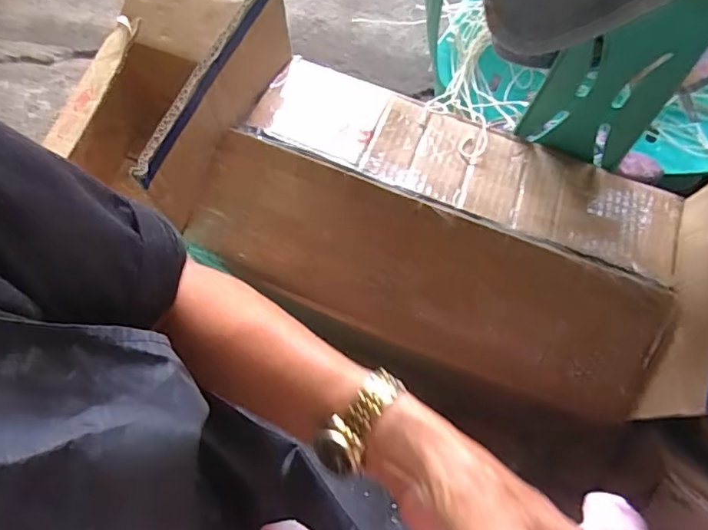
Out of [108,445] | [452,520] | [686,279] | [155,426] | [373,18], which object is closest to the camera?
[108,445]

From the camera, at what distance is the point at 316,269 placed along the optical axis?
1.563 feet

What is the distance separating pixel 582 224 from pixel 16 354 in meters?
0.46

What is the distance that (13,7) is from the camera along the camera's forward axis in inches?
54.53

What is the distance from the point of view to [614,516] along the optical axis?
23.0 cm

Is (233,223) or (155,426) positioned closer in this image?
(155,426)

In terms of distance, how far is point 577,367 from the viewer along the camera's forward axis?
1.477 ft

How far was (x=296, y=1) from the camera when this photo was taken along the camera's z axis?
1.29 meters

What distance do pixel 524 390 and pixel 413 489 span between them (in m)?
0.25

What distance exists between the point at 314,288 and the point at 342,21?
3.117ft

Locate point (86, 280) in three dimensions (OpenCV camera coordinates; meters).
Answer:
(-0.114, 0.007, 0.219)

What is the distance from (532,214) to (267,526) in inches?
13.72

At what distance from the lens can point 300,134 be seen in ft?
1.65

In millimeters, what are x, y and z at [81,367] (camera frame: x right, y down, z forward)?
(-98, 37, 185)

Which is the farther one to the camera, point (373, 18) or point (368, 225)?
point (373, 18)

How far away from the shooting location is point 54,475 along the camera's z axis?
157 mm

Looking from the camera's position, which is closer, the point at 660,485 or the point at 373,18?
the point at 660,485

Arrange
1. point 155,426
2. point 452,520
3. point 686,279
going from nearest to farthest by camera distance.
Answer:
1. point 155,426
2. point 452,520
3. point 686,279

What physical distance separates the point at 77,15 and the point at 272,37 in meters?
1.14

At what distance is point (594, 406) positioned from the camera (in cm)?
45.1

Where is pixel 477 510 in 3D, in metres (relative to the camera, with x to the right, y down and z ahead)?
(0.052, 0.103, 0.217)

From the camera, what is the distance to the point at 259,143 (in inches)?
18.79

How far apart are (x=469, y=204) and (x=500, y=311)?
0.340ft
